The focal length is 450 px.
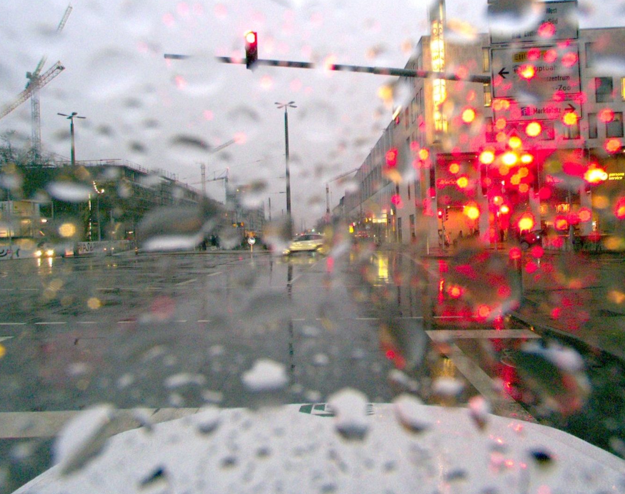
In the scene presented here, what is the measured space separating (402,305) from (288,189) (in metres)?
21.0

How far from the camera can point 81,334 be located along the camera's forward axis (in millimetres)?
7137

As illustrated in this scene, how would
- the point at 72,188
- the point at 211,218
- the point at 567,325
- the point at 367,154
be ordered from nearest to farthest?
the point at 567,325 < the point at 211,218 < the point at 72,188 < the point at 367,154

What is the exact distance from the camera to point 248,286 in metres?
39.7

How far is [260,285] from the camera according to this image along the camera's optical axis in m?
39.8

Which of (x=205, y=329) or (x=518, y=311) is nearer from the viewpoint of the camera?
(x=205, y=329)

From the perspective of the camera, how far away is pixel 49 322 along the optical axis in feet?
26.9

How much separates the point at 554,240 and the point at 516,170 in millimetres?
24223

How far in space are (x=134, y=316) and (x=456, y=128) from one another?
8198 millimetres

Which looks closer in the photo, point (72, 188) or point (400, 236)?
point (72, 188)

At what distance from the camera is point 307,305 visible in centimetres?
938

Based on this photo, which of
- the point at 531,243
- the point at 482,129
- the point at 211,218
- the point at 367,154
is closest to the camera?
the point at 482,129

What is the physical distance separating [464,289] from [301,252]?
23.0 m

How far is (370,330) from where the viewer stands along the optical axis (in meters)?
55.9

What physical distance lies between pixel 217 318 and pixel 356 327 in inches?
1938

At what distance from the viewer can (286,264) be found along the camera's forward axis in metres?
34.5

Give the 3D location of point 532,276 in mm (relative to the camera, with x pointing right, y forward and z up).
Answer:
(6772, 13564, -880)

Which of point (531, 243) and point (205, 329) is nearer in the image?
point (205, 329)

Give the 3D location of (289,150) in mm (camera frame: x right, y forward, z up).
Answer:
(-2233, 45770, 9698)

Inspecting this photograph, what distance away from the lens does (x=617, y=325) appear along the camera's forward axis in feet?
21.4

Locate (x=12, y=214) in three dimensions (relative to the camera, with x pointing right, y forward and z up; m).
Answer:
(-44.09, 68.66, 4.88)

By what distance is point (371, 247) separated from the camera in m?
56.7

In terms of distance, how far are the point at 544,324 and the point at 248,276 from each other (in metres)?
34.1
